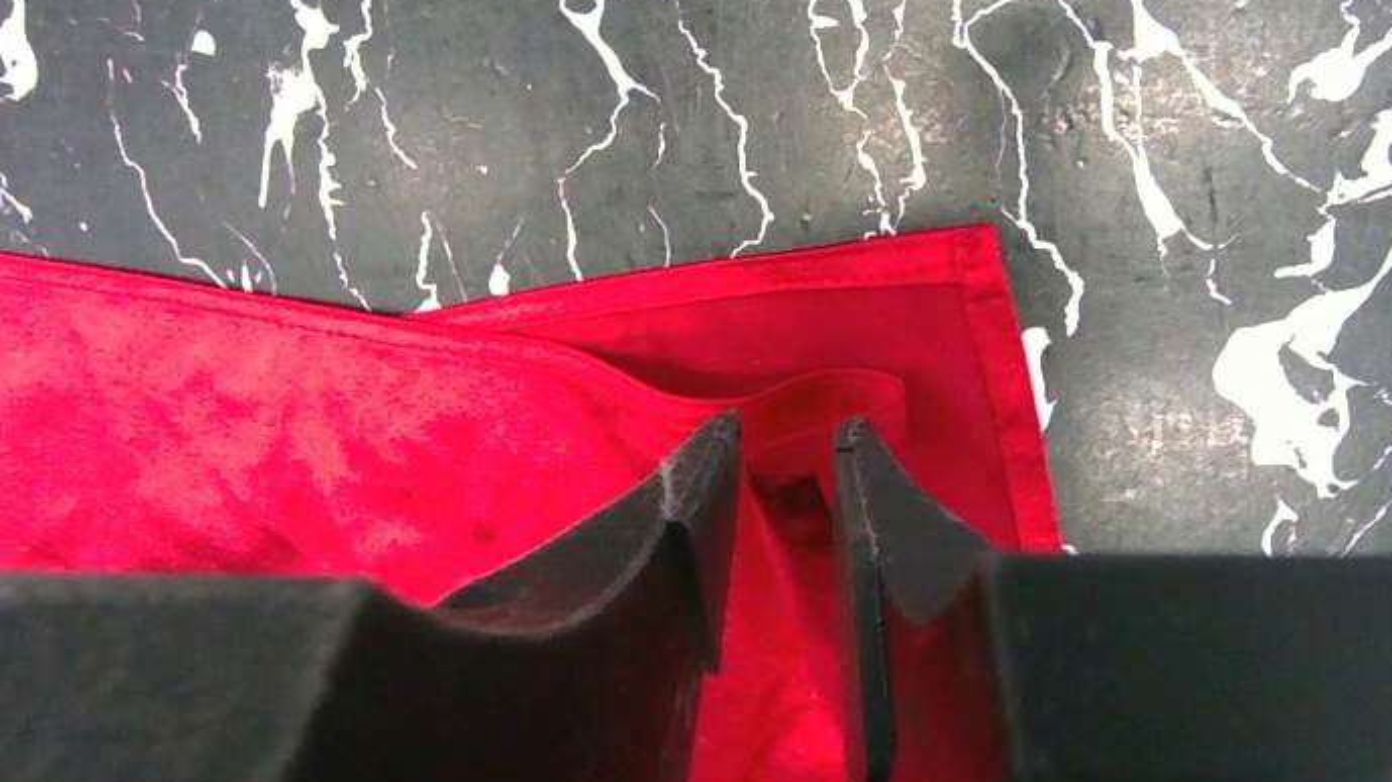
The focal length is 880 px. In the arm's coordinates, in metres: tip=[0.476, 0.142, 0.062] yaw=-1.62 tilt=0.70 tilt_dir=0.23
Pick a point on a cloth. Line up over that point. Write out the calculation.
Cloth: at (227, 431)
Going straight down, the gripper lands at: (830, 377)
Gap right in the image ≈ -0.161 m
Gap up in the image ≈ -0.024 m
Image right, in the arm's axes = (cos(yaw), sin(yaw)) = (cos(-1.62), sin(-1.62)) = (-0.049, -0.999)
Image up, in the arm's axes = (-sin(yaw), cos(yaw)) = (0.999, -0.049)
Move = gap right × image right + gap up × image up = -0.161 × (-0.049, -0.999) + (-0.024) × (0.999, -0.049) = (-0.016, 0.162) m
Target = tip + move = (0.476, 0.142) + (-0.016, 0.162) = (0.460, 0.304) m
Distance to move = √((-0.016)² + 0.162²) = 0.163 m
Lined up to begin with (within 0.02 m)? 0.163 ≥ 0.02, so no
